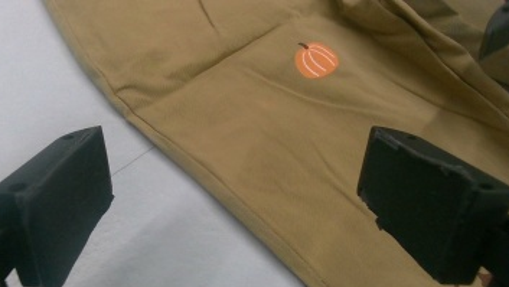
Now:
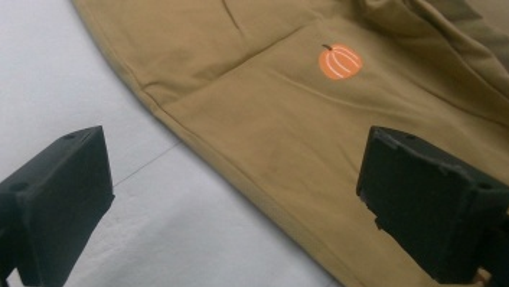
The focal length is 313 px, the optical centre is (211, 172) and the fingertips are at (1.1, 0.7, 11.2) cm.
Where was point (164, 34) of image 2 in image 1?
[137, 35]
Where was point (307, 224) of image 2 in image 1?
[280, 226]
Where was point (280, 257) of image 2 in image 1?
[253, 261]
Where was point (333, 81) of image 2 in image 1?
[309, 80]
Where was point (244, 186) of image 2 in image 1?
[216, 190]
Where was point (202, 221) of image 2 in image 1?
[176, 226]
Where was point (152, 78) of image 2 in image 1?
[124, 82]
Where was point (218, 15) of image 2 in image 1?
[194, 14]
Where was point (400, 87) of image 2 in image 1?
[376, 85]
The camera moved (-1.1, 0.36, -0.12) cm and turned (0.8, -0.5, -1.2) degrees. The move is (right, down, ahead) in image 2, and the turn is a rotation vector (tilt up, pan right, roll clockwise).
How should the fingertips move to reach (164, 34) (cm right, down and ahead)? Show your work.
Match in image 1: (137, 35)
Lens distortion: small
With the camera's turn undone = (137, 35) rotated by (-0.8, 0.5, 1.2) degrees = (143, 39)
Parallax in x = 143 - 164 = -21 px
Pixels from centre = 143 - 211 = -68 px
Depth = (focal length * move right - pixels from centre * move ahead) / parallax = (313 * (-1.1) - (-68) * (-0.12)) / (-21) = (-344.3 - 8.16) / (-21) = -352.46 / (-21) = 16.8 cm
Right of the camera = (x - centre x) * depth / focal length = (164 - 211) * 16.8 / 313 = -2.5 cm
Down from the camera = (y - centre y) * depth / focal length = (34 - 172) * 16.8 / 313 = -7.4 cm
From the fingertips = (right, down, depth) - fingertips = (-2.5, -7.4, 16.8) - (1.1, 0.7, 11.2) = (-3.6, -8.1, 5.6) cm
Between the fingers? no
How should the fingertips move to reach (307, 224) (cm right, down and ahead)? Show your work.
Match in image 1: (280, 226)
Lens distortion: small
With the camera's turn undone = (280, 226) rotated by (-0.8, 0.5, 1.2) degrees = (282, 232)
Parallax in x = 282 - 307 = -25 px
Pixels from centre = 282 - 211 = 71 px
Depth = (focal length * move right - pixels from centre * move ahead) / parallax = (313 * (-1.1) - 71 * (-0.12)) / (-25) = (-344.3 - (-8.52)) / (-25) = -335.78 / (-25) = 13.4 cm
Right of the camera = (x - centre x) * depth / focal length = (307 - 211) * 13.4 / 313 = 4.1 cm
Down from the camera = (y - centre y) * depth / focal length = (224 - 172) * 13.4 / 313 = 2.2 cm
From the fingertips = (right, down, depth) - fingertips = (4.1, 2.2, 13.4) - (1.1, 0.7, 11.2) = (3.0, 1.5, 2.2) cm
Between the fingers? no
